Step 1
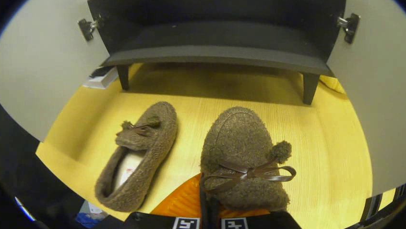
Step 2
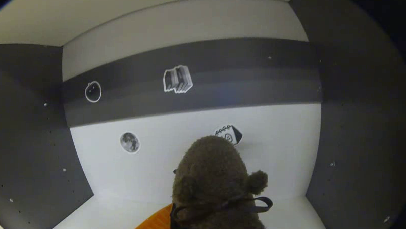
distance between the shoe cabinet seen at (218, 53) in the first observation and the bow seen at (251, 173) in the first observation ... 21.2 centimetres
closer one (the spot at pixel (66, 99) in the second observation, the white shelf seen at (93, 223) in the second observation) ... The white shelf seen at (93, 223) in the second observation
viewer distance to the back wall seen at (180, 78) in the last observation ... 23.0 centimetres
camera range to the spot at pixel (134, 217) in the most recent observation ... 22.2 centimetres
